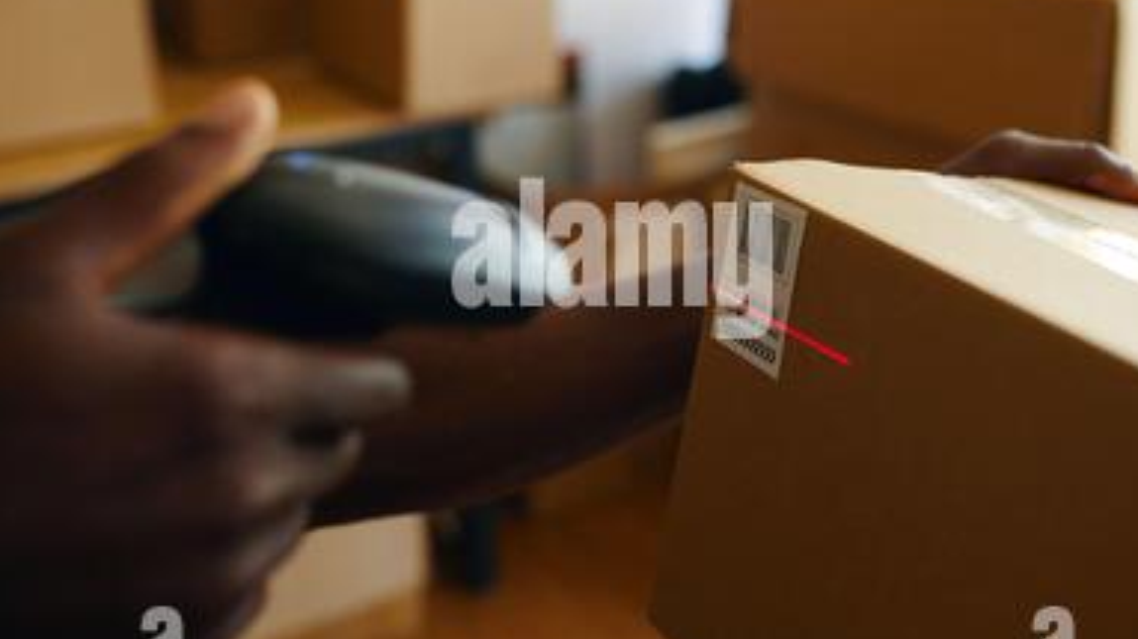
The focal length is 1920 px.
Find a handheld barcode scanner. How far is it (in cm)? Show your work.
Pixel: (366, 251)
Edge pixels: (203, 245), (566, 263)
Size in the image = sqrt((566 - 203)^2 + (263 - 245)^2) = 363 px
Physical size ≈ 9.5 cm
Distance from the camera = focal length * physical size / size in the image = 1920 * 9.5 / 363 = 50.2 cm
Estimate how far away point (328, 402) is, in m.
0.46
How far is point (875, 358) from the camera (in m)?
0.51
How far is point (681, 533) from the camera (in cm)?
57.4
